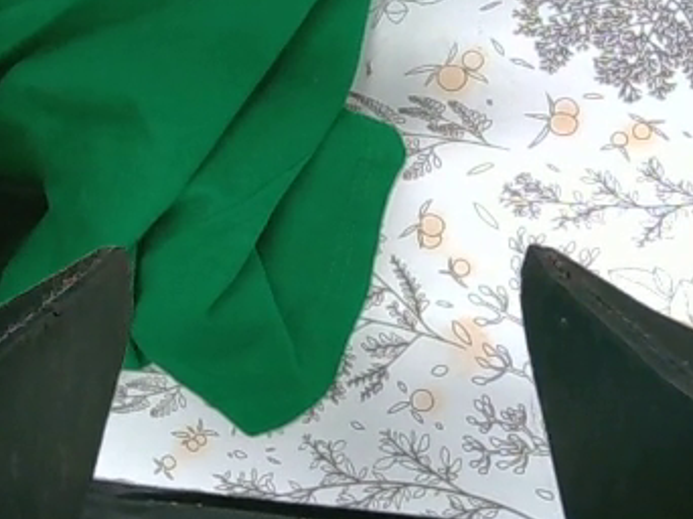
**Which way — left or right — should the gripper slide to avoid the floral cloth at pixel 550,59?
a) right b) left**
b

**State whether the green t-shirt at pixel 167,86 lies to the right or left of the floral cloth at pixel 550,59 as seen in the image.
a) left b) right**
a

